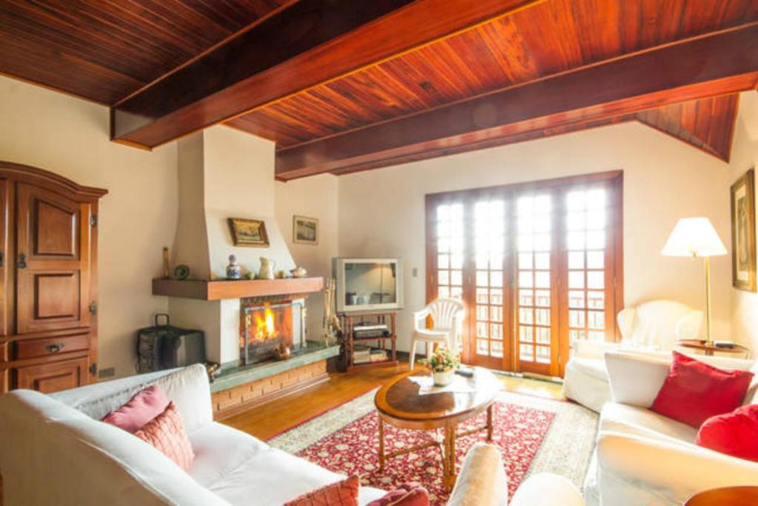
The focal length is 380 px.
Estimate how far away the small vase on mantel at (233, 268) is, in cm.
349.0
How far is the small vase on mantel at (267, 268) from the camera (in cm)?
374.0
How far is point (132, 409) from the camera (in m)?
1.600
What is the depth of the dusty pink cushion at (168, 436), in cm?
153.9
